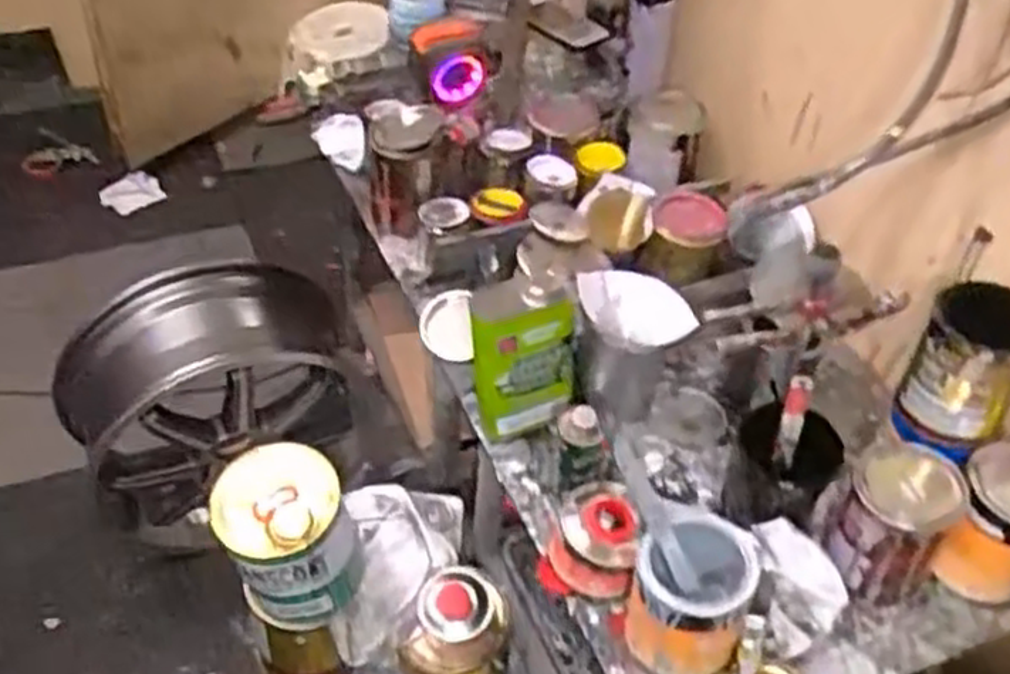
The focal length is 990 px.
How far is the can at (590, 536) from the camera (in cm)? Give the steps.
Edges: (593, 486), (593, 601)
True size ≈ 12.0 cm
Size in the image = 601 - 486 = 115 px
Distance from the camera = focal length * true size / size in the image = 990 * 12.0 / 115 = 103.3 cm
